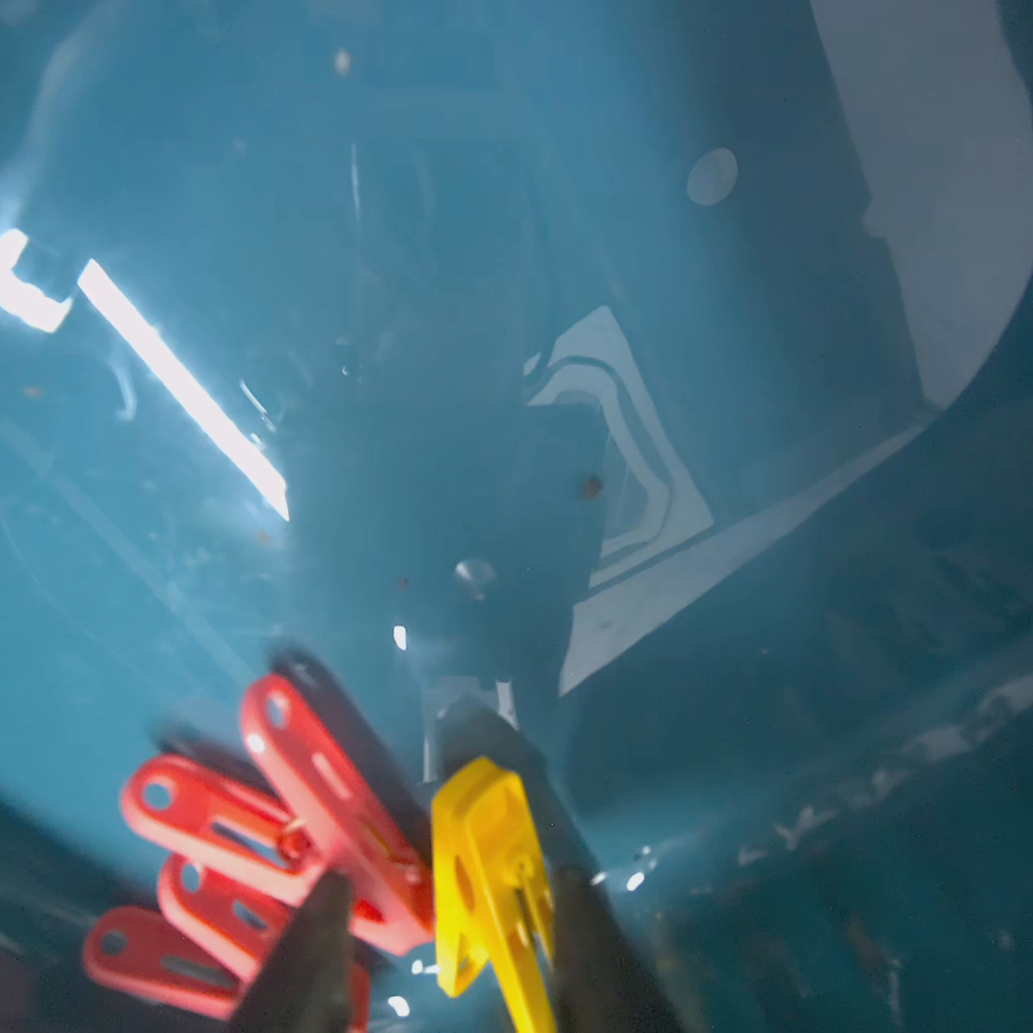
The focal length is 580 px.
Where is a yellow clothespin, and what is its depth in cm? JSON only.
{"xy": [492, 891], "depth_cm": 7.9}
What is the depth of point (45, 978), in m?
0.107
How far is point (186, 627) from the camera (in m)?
0.080
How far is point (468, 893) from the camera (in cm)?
8.2
